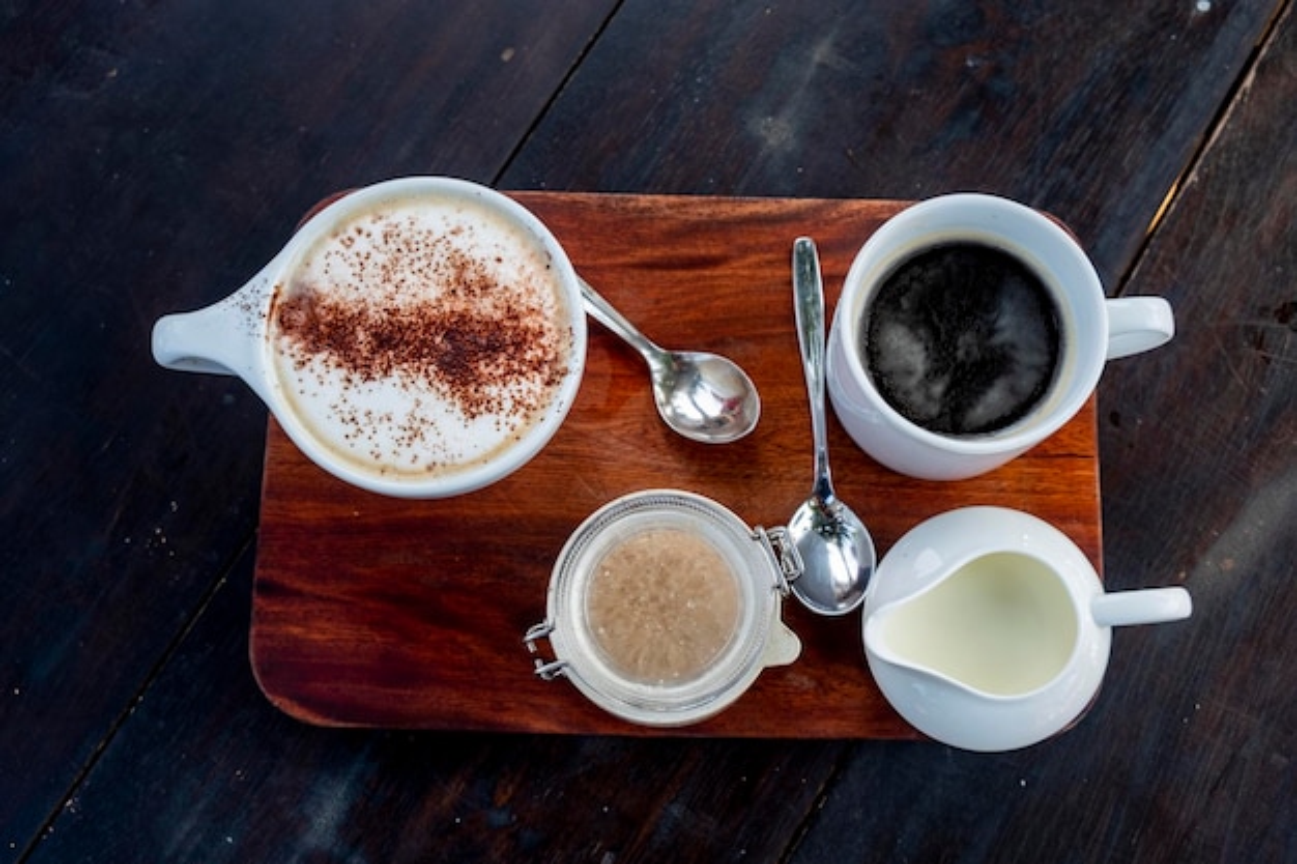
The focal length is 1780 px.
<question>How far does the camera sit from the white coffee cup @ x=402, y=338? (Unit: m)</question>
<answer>0.599 m.</answer>
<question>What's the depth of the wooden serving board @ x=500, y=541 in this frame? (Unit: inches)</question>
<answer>24.9 in.</answer>
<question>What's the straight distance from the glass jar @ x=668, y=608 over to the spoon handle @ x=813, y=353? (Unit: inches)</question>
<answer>4.1 in.</answer>
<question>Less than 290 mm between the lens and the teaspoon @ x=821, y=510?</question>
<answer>No.</answer>
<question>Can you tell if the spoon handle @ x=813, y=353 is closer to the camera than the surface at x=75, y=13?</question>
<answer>Yes.</answer>
